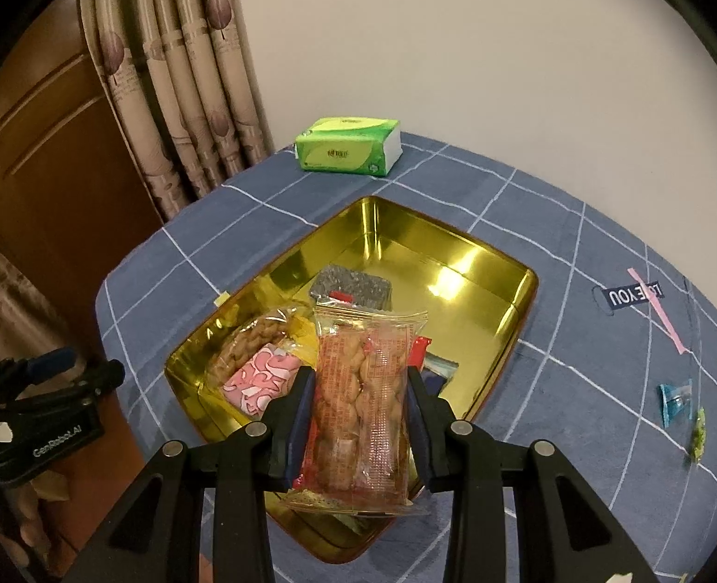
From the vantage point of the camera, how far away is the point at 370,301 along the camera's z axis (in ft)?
0.689

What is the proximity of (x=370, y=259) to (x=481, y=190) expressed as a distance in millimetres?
197

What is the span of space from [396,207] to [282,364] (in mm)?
168

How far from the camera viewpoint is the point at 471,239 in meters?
0.217

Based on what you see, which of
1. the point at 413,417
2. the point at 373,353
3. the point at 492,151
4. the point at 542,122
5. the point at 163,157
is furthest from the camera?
the point at 163,157

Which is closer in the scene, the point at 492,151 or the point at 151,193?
the point at 492,151

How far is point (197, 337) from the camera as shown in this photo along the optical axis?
0.591 ft

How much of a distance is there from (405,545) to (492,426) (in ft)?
0.329

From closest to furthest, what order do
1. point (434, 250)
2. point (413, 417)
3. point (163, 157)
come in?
point (413, 417) → point (434, 250) → point (163, 157)

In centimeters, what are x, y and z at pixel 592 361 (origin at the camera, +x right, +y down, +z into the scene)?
(20.5, 5.9, 18.3)

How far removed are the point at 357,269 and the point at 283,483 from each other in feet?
0.706

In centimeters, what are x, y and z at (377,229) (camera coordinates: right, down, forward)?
(1.9, -6.3, 28.5)

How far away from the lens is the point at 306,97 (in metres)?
0.580

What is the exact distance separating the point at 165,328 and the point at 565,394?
36.9 cm

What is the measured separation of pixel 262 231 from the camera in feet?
1.042

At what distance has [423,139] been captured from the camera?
0.451 m

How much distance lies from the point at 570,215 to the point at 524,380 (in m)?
0.265

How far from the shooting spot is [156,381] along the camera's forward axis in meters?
0.203

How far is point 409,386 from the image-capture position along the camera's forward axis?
0.332 feet

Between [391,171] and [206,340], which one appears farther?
[391,171]

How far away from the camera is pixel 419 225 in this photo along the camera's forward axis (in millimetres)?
247

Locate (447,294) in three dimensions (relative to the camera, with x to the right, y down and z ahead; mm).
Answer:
(77, 2, 239)

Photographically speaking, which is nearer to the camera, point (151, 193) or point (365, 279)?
point (365, 279)
